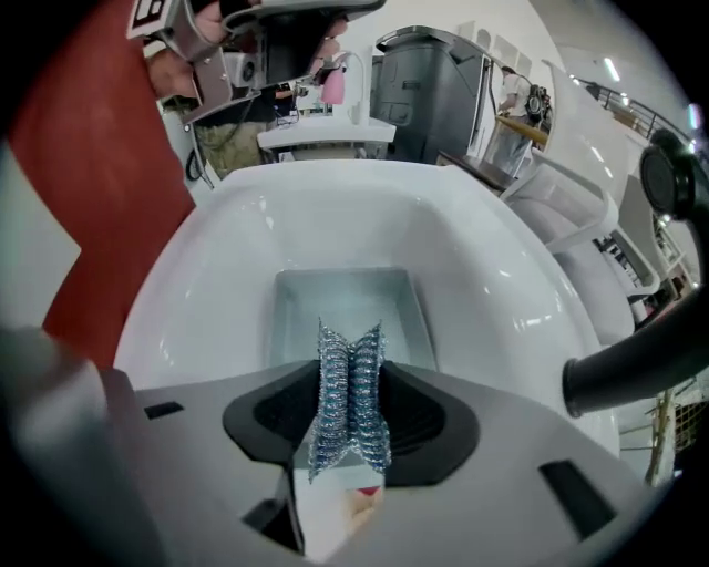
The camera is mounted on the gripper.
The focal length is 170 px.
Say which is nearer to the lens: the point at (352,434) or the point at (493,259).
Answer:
The point at (352,434).
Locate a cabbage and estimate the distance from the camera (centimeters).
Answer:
Can't see any cabbage.
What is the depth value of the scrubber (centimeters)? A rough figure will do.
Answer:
Around 9 cm.
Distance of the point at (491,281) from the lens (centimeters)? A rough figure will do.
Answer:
Around 13 cm.
